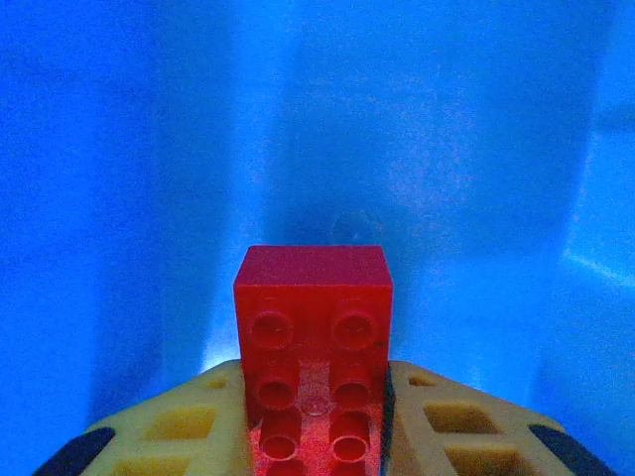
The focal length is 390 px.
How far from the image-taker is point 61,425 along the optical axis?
0.283ft

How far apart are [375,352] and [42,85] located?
8.3 centimetres

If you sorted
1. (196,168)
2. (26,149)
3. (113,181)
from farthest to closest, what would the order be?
(196,168)
(113,181)
(26,149)

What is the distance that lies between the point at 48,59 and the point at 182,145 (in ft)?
0.149

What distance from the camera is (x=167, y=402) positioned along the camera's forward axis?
71 mm

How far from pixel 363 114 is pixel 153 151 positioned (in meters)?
0.063

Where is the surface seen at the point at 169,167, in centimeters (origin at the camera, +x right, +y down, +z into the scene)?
(-4.4, -2.2, 11.9)

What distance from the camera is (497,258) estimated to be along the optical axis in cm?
11.9

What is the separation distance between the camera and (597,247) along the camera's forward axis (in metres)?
0.104

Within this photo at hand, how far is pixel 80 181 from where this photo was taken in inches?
3.40

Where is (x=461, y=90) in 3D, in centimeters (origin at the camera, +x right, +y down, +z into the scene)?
(4.2, -4.2, 10.9)

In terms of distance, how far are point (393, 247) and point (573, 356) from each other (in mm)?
59

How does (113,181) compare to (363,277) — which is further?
(113,181)

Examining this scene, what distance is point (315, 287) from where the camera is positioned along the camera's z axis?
7.5 cm

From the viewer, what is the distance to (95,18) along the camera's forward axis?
0.086 meters

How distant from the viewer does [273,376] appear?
7.9 centimetres

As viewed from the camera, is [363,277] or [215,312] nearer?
[363,277]

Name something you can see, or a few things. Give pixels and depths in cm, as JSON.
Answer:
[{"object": "red lego", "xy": [313, 317], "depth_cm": 7.8}]
